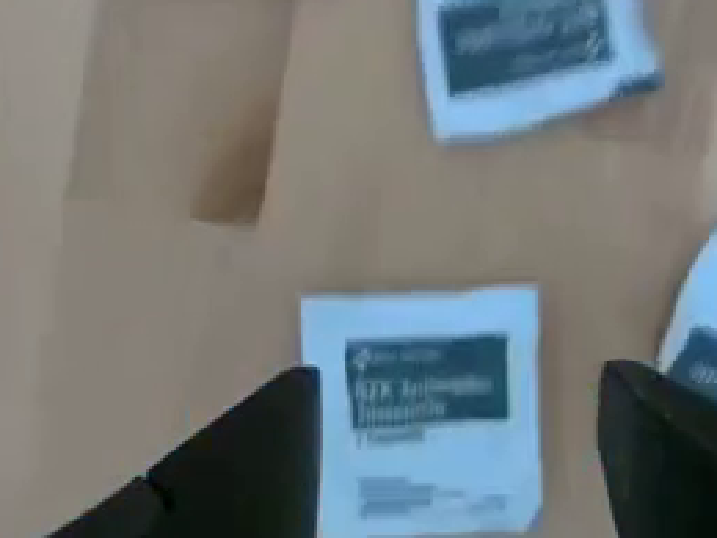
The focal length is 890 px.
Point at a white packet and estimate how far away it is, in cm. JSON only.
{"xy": [426, 354], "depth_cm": 19.5}
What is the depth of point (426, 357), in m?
0.195
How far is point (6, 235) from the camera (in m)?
0.209
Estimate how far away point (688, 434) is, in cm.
8.1
